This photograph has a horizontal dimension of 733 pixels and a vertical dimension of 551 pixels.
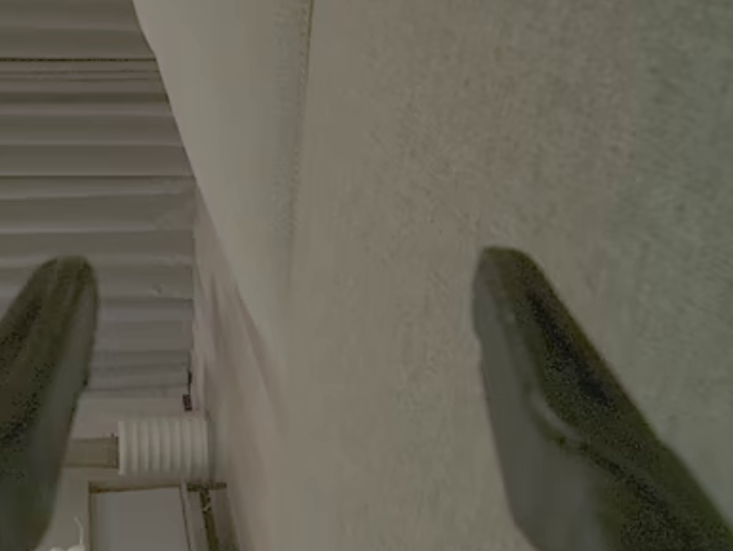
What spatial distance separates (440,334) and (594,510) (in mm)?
157

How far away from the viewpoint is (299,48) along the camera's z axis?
583 mm

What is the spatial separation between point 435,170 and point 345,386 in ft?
0.336

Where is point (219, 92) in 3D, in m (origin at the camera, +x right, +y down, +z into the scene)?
(-0.115, -0.144, 0.721)

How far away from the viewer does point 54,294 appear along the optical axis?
0.095m

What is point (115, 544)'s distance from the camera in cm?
299.6

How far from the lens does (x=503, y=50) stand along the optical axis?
200 mm

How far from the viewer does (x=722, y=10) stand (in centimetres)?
13.9

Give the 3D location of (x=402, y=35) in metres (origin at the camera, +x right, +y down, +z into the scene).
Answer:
(0.010, -0.066, 0.256)

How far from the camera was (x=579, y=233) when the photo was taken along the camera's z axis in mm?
176

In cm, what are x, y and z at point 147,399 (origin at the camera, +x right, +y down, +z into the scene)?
(-102.6, 57.7, 435.3)

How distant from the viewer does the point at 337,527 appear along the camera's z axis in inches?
12.88

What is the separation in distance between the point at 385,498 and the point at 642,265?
0.460 feet

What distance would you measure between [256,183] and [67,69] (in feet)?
10.680

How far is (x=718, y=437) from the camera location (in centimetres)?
14.7

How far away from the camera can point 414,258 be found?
9.85 inches

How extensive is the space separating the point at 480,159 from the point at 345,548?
0.530ft

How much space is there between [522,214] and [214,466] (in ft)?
11.390
